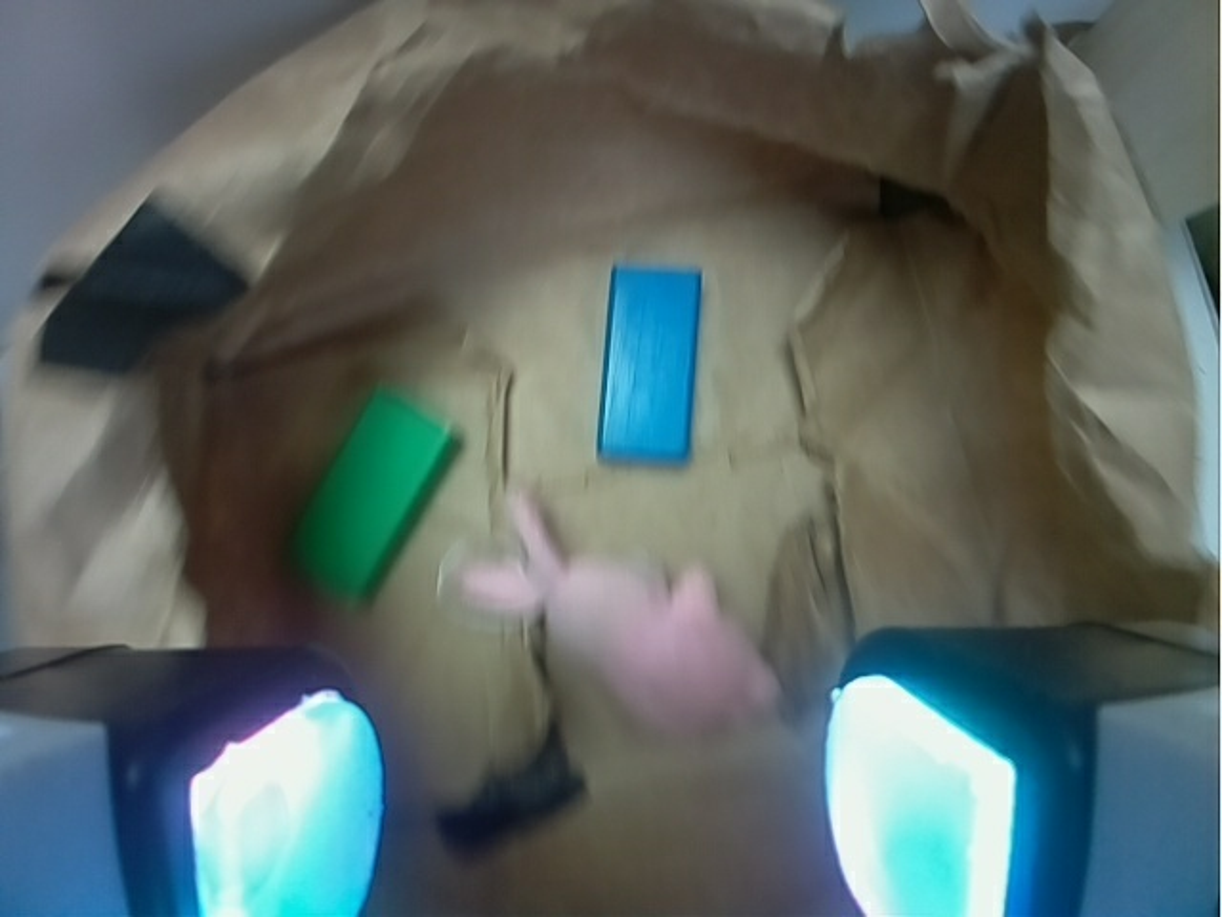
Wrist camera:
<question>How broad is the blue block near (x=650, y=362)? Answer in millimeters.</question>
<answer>29</answer>
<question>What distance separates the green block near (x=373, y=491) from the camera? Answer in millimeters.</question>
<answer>202</answer>
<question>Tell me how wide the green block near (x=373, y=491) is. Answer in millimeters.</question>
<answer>32</answer>
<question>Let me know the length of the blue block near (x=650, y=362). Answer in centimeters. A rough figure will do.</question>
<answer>6</answer>
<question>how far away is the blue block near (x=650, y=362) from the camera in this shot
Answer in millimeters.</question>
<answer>203</answer>
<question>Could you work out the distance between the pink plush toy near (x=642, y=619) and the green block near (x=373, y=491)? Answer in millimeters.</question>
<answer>94</answer>
